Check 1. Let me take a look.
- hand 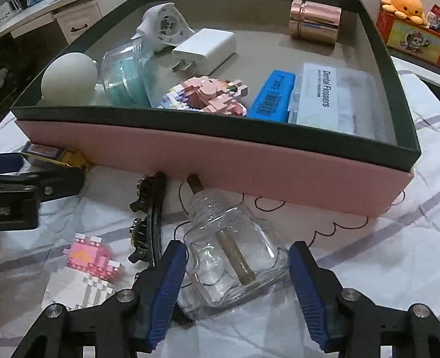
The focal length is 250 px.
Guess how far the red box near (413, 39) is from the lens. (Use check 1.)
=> 69.2 cm
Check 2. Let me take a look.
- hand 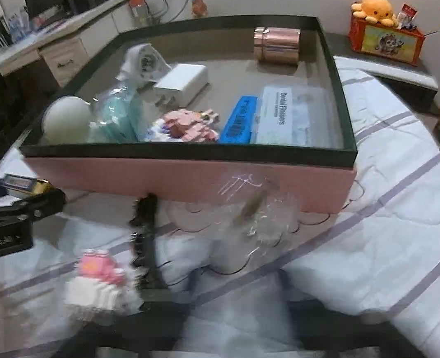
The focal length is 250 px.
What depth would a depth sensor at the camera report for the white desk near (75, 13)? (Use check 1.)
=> 79.1 cm
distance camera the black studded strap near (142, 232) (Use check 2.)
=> 16.7 cm
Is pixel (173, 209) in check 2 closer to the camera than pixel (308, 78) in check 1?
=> no
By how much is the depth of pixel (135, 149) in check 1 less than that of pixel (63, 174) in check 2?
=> 5.1 cm
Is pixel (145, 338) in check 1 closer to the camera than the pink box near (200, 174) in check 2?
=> yes
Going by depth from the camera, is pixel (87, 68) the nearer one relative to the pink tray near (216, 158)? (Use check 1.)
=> no
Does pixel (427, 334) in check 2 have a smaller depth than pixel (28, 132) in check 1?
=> yes
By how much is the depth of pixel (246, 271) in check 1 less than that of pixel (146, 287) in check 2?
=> 2.2 cm
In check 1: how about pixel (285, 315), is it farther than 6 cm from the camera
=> yes
